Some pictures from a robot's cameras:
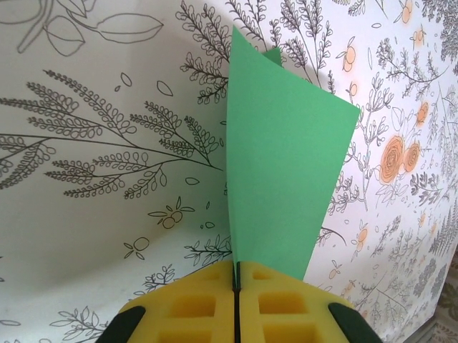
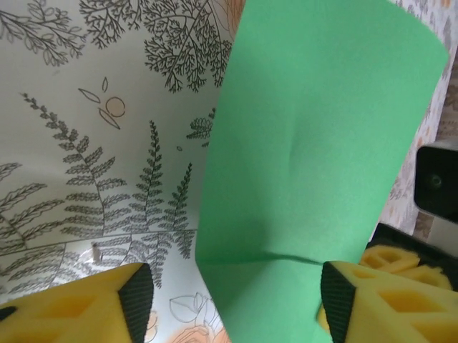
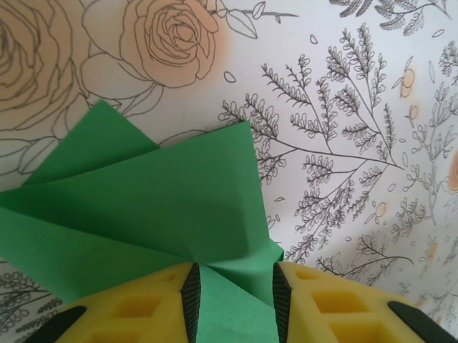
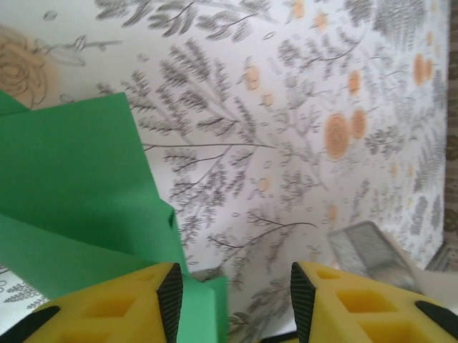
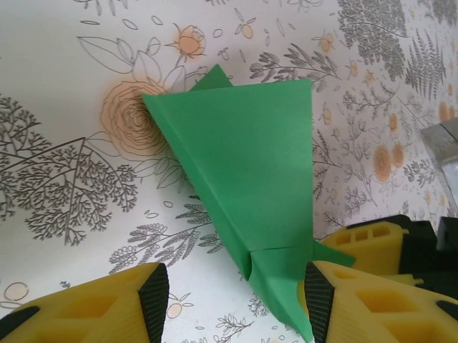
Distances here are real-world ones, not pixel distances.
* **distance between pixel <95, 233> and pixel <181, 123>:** 6.6cm
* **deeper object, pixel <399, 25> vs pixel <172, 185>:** Pixel <399, 25>
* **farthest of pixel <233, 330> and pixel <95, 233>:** Pixel <233, 330>
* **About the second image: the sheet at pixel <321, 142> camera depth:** 10.4cm
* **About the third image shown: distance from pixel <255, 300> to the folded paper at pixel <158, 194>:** 6.5cm
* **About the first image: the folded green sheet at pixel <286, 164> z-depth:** 13.0cm
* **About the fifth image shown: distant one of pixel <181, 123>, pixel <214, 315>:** Pixel <214, 315>
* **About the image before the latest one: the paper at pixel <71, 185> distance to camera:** 10.8cm
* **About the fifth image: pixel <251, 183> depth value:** 15.2cm
